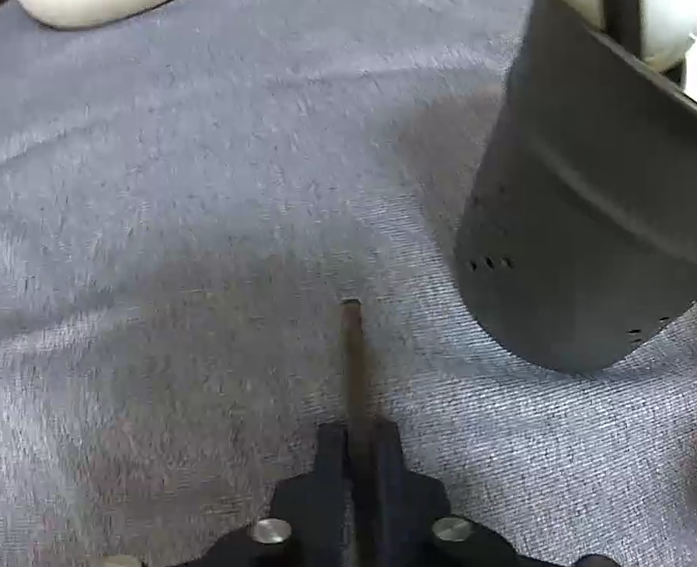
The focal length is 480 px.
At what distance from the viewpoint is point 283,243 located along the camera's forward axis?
15.5 cm

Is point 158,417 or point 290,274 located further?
point 290,274

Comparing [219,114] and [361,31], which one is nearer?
[219,114]

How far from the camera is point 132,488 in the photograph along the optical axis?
0.115m

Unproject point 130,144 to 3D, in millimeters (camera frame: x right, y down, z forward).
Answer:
(-91, -60, 180)

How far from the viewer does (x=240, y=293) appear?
0.146 meters

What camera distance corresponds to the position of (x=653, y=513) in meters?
0.112

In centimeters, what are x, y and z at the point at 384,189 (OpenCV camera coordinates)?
(1.3, -3.4, 16.8)

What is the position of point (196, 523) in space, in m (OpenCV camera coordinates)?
(-0.041, 0.063, 0.111)

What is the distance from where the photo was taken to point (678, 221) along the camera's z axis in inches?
2.83

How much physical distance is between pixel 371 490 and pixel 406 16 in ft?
0.773

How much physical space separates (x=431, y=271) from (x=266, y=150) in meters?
0.079

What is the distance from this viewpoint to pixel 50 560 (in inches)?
4.00

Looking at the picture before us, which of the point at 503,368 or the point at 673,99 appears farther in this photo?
the point at 503,368

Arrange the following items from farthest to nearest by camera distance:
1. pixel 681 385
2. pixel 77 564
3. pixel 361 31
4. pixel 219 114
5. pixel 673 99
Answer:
pixel 361 31, pixel 219 114, pixel 681 385, pixel 77 564, pixel 673 99

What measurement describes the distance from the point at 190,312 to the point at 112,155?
87mm

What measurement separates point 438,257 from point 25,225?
0.160 metres

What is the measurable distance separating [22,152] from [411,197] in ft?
0.584

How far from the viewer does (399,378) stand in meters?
0.133

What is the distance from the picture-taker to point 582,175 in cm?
8.2

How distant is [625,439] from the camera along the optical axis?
12.4 centimetres

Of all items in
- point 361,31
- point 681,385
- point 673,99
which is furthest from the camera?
point 361,31

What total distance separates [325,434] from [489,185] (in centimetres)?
7.5
